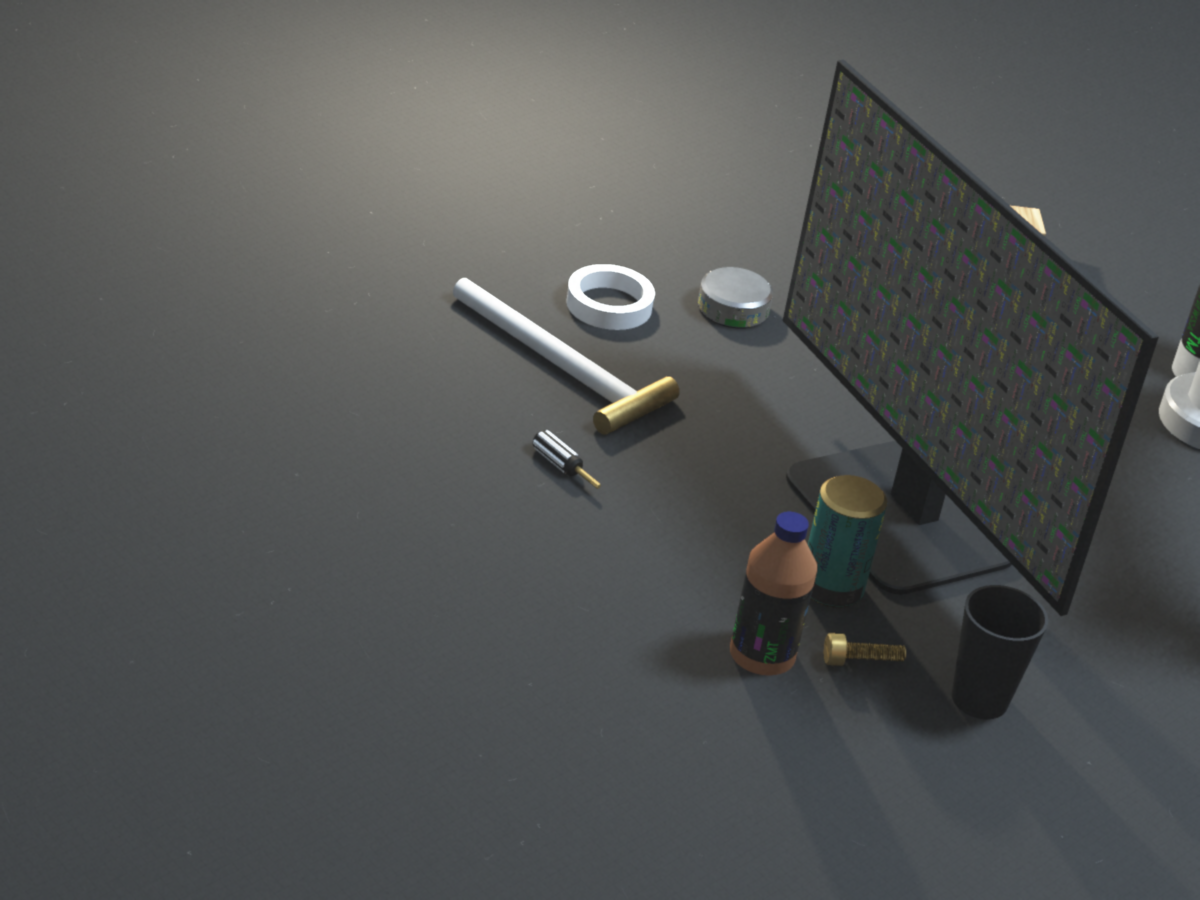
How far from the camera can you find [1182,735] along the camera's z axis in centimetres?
221.0

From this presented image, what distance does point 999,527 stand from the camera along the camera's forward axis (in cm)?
226.2

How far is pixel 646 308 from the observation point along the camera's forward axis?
2.652 metres

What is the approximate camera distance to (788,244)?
2847mm

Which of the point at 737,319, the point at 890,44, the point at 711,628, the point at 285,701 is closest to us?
the point at 285,701

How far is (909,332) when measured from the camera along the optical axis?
2.338 m

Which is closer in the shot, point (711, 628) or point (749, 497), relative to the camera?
point (711, 628)

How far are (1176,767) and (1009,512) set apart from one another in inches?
11.31

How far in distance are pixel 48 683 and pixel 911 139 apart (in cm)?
97.4

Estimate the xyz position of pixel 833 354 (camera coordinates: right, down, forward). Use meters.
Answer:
(0.250, -0.102, 2.473)

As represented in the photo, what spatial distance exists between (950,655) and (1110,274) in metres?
0.813

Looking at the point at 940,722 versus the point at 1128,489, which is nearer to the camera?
the point at 940,722

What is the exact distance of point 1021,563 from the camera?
224.1 centimetres

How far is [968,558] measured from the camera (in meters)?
2.372

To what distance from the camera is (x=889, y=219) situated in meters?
2.333

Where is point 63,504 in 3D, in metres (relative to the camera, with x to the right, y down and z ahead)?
(-0.528, 0.054, 2.270)

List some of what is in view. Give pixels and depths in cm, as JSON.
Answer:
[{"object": "bolt", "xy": [858, 650], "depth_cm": 221.7}]

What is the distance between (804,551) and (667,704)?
0.628 feet
